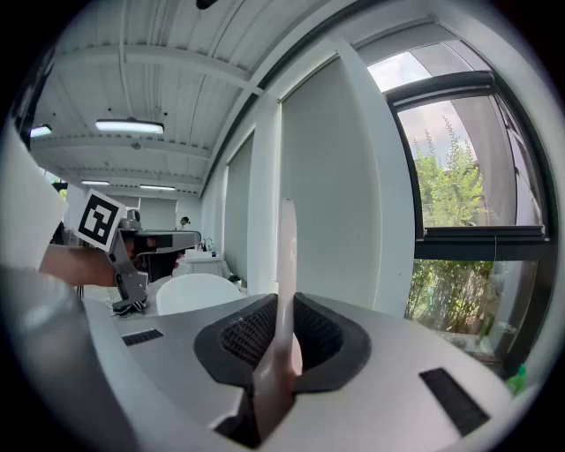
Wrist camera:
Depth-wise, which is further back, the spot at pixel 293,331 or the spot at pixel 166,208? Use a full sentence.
Given the spot at pixel 293,331 and the spot at pixel 166,208, the farther one from the lens is the spot at pixel 166,208.
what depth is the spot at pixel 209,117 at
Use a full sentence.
From where the picture was taken, the spot at pixel 209,117 is about 64.4 inches away.
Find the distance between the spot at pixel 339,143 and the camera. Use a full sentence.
The range from the camera to the spot at pixel 339,143 is 26.9 inches.
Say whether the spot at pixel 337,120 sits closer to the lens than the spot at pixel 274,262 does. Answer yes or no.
yes
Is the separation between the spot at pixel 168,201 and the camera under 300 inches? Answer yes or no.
yes
